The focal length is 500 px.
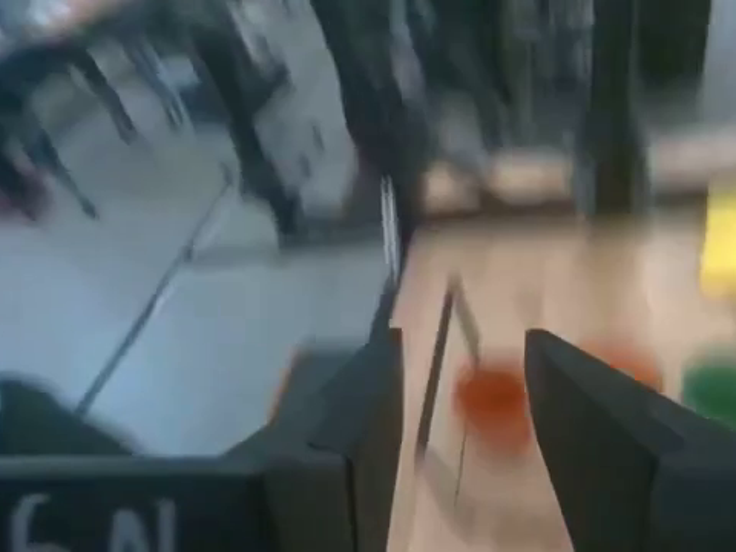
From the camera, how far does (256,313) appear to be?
6.910ft

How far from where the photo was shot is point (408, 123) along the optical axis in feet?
2.477

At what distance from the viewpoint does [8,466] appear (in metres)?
0.037

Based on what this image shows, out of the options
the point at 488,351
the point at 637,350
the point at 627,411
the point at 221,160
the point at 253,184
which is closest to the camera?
the point at 627,411

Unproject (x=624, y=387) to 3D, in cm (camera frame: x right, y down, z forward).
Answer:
(4.0, 1.7, 7.4)

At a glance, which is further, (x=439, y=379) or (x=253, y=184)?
(x=253, y=184)

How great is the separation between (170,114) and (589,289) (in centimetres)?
317.3

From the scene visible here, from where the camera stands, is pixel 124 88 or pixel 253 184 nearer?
pixel 253 184

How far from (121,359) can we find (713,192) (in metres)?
2.203

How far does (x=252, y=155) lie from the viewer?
8.633 feet

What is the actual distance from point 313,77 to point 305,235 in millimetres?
1145

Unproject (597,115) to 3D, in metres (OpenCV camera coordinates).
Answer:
(0.327, -0.228, 0.680)

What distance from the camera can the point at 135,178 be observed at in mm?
3232

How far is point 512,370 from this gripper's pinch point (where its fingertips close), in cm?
44.4

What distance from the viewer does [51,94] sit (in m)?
3.273

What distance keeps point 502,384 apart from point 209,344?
68.91 inches

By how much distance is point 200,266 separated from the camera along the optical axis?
2464mm

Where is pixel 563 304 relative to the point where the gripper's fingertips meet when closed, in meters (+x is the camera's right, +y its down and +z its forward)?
(0.254, 0.021, 0.567)

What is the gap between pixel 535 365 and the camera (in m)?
0.094

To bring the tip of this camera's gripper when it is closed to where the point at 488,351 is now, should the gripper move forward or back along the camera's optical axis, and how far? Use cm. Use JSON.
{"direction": "forward", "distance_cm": 52.8}

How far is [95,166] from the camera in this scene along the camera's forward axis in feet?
11.648

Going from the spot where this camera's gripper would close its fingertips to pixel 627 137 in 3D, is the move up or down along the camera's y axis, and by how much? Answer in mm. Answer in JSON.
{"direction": "up", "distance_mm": 222}

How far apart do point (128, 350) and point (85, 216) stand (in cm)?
129.5

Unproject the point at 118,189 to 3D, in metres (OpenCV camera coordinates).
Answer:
(-1.527, -0.534, 3.205)

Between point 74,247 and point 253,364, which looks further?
point 74,247

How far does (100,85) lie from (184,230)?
4.126ft

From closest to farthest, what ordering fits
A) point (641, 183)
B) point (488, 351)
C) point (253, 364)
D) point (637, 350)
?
point (637, 350)
point (488, 351)
point (641, 183)
point (253, 364)
